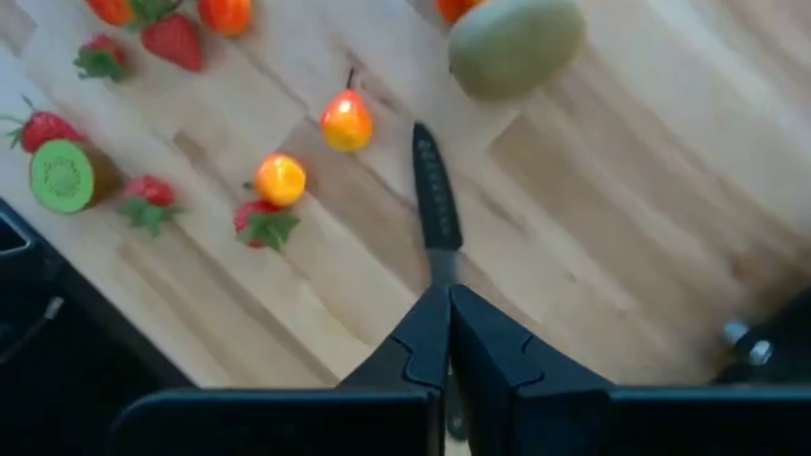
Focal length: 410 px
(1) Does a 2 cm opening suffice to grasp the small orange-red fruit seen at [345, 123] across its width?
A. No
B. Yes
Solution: A
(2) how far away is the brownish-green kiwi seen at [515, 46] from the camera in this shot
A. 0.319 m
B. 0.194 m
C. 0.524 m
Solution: B
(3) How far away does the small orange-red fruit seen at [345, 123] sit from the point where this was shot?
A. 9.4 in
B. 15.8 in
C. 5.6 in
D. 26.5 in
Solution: A
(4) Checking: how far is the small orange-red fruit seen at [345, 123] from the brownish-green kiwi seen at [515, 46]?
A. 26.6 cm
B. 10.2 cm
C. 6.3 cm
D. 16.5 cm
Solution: B
